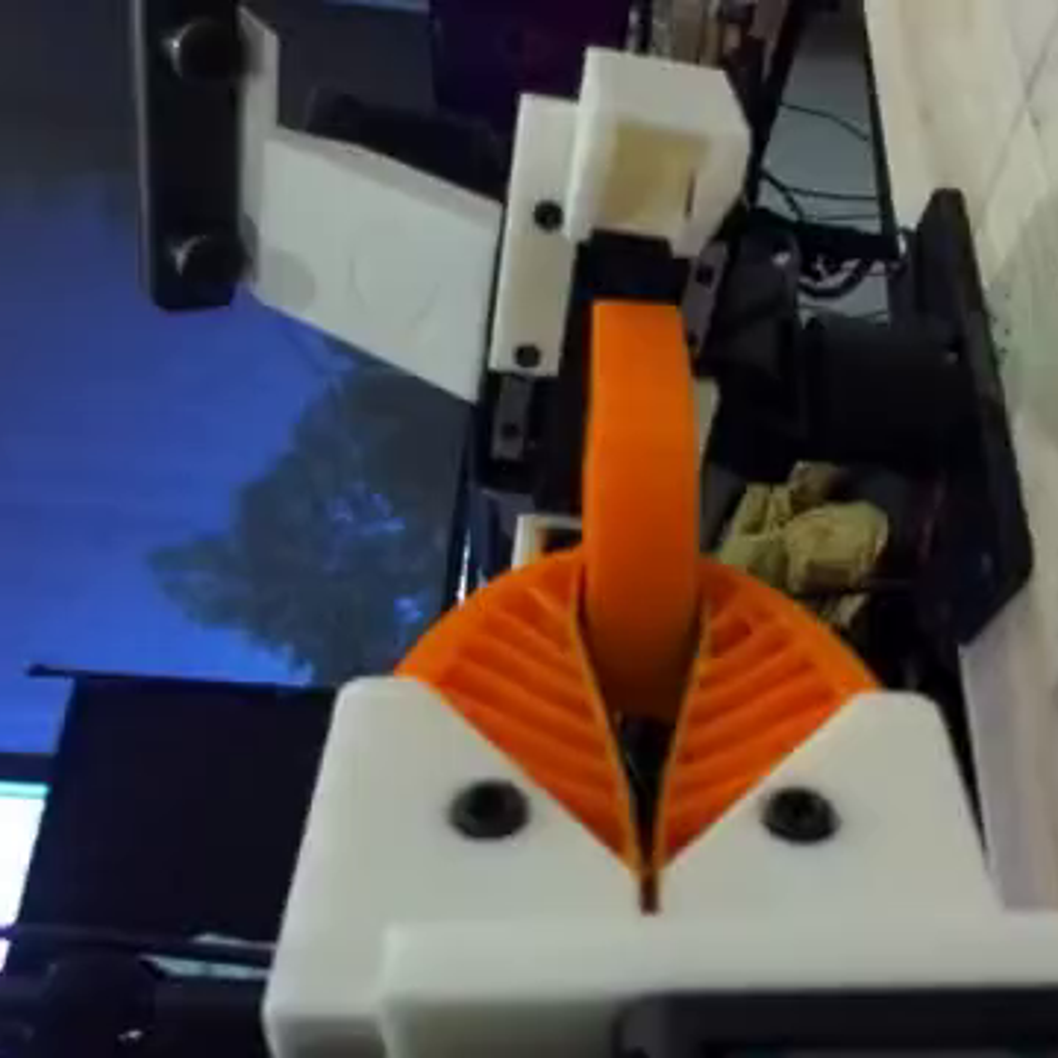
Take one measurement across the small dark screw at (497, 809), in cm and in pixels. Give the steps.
Real size ~ 1.0 cm
Opposite edges: (451, 809), (527, 809)
Size in pixels = 527 - 451 = 76 px
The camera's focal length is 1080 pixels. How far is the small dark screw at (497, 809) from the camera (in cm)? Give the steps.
Depth = focal length * real size / size in pixels = 1080 * 1.0 / 76 = 14.2 cm
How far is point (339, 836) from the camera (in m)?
0.133
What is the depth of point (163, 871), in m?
1.672
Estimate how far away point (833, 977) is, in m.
0.106
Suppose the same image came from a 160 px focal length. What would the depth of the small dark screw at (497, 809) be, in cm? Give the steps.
Depth = focal length * real size / size in pixels = 160 * 1.0 / 76 = 2.1 cm
